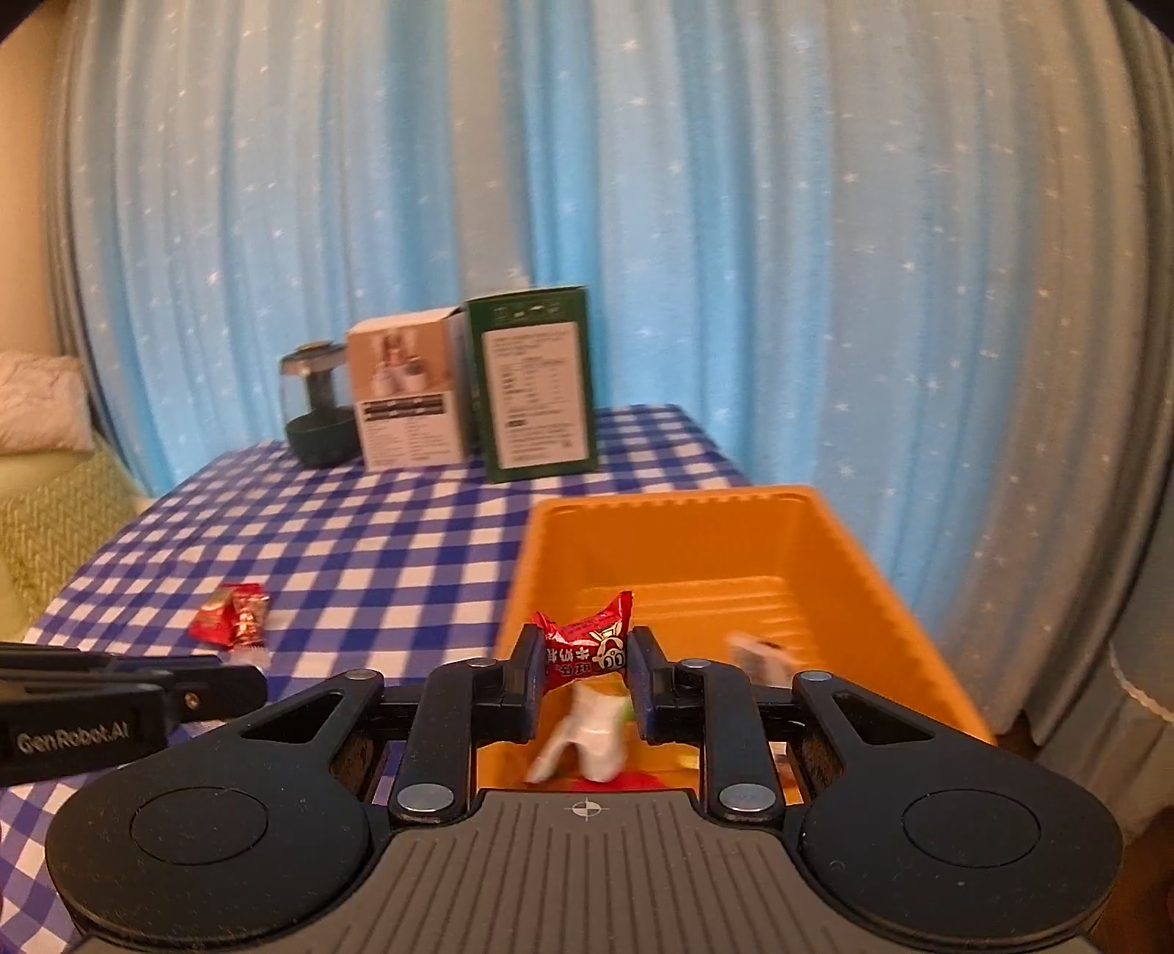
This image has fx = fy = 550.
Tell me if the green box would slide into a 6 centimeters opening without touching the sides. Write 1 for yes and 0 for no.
0
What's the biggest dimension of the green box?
Roughly 20 centimeters
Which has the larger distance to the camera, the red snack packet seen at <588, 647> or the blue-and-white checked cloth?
The blue-and-white checked cloth
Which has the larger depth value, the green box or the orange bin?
The green box
